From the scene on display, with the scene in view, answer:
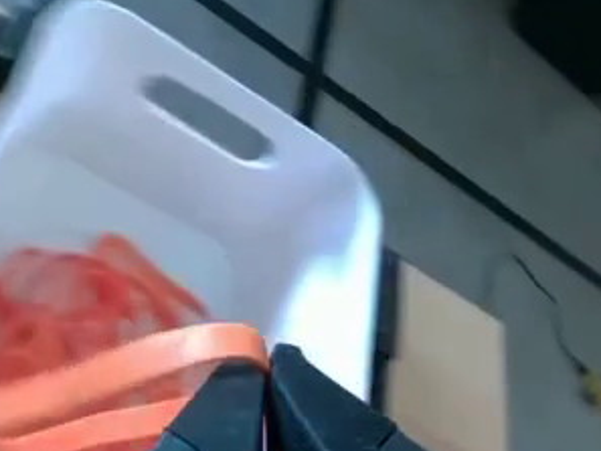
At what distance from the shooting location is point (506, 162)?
100.38 inches

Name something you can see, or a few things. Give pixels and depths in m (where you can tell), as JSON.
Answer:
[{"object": "orange rubber band", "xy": [114, 385]}, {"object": "basket", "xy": [342, 221], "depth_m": 0.271}]

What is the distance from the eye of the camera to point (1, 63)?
257mm

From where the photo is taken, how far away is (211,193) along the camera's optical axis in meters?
0.279

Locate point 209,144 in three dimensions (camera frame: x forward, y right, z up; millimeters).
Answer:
(260, -37, 32)

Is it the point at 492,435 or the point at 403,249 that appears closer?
the point at 492,435

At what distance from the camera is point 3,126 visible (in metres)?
0.201

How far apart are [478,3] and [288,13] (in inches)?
50.57

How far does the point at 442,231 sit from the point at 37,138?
1889 millimetres

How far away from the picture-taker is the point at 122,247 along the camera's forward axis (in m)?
0.266

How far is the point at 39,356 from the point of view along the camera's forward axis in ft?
0.723

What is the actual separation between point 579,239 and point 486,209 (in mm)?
570

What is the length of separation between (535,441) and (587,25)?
6.448 feet

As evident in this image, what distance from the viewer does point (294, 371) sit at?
0.303 feet

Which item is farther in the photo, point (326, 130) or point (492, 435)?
point (326, 130)

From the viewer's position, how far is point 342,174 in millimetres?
269

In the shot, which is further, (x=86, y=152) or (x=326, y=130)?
(x=326, y=130)

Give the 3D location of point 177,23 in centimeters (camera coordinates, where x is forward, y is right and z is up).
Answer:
(168.2, -32.1, 51.7)
